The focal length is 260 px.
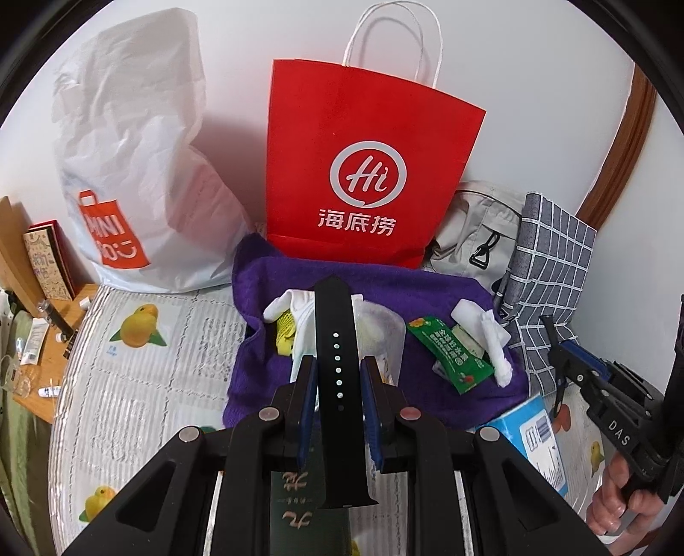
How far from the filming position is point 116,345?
0.237m

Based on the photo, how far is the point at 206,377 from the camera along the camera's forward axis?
0.820ft

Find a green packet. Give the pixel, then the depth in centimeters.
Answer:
(449, 355), 28.7 centimeters

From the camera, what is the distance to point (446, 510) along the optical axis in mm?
40

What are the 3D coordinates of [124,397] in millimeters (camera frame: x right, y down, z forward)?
(-240, 113, 206)

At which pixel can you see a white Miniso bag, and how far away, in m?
[128, 171], 0.145 m

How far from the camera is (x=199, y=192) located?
21.9 centimetres

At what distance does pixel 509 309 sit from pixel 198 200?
0.419 meters

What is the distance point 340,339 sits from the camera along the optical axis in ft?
0.407

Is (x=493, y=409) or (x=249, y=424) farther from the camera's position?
(x=493, y=409)

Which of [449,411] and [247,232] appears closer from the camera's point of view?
[449,411]

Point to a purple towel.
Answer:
[431, 291]

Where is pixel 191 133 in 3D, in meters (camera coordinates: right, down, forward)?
(-0.131, -0.147, 0.175)

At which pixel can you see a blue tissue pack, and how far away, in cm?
(535,441), 20.0 cm

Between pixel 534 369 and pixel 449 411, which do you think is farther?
pixel 534 369

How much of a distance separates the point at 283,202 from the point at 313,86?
14.3 cm

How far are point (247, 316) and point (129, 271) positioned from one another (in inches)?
6.11

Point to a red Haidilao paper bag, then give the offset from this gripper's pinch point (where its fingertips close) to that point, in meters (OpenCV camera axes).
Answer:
[368,171], offset (0.033, -0.171, 0.131)

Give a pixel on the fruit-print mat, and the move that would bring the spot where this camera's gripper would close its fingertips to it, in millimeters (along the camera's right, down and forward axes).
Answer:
(150, 364), offset (-216, 43, 109)

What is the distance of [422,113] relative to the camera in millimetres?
208

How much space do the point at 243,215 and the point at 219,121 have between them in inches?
6.18

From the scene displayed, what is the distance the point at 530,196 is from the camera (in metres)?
0.278

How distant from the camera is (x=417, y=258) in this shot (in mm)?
372
